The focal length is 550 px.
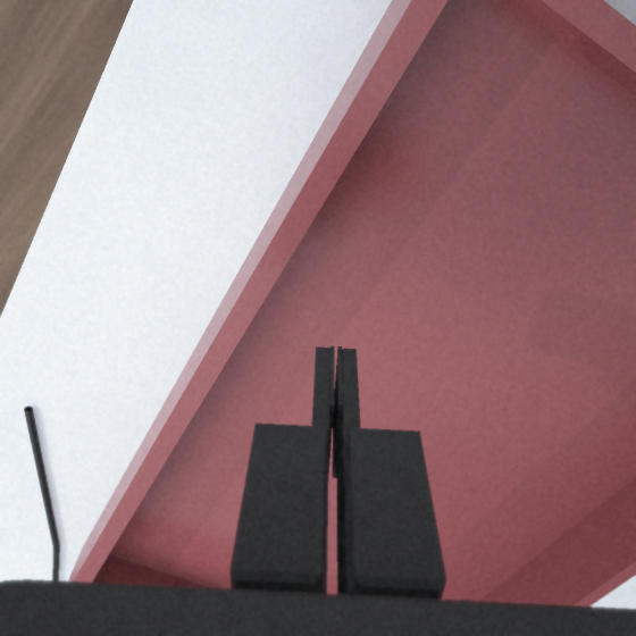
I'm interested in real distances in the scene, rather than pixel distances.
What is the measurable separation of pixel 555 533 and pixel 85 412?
0.226 meters

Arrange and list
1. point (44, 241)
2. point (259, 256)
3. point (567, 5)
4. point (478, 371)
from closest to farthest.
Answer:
1. point (567, 5)
2. point (259, 256)
3. point (44, 241)
4. point (478, 371)

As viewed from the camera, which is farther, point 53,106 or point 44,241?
point 44,241

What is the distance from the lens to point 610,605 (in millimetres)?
306

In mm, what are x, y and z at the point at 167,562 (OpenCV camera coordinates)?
(-77, 125, 281)

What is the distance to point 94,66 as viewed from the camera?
16.3cm

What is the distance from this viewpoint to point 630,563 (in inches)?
9.14

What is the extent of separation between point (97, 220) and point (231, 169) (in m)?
0.050

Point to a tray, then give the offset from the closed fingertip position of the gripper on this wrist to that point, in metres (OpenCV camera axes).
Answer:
(436, 310), offset (0.040, -0.019, 0.059)

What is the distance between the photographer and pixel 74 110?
0.169m

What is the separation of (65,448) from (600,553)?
0.795 ft

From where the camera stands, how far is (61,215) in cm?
18.7

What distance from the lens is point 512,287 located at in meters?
0.198

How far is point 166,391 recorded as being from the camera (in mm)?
227

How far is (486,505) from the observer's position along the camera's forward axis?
0.847ft

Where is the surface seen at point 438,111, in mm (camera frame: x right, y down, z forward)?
(36, -62, 166)

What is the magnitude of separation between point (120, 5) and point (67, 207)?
6.6cm

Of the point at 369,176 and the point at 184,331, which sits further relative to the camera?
the point at 184,331
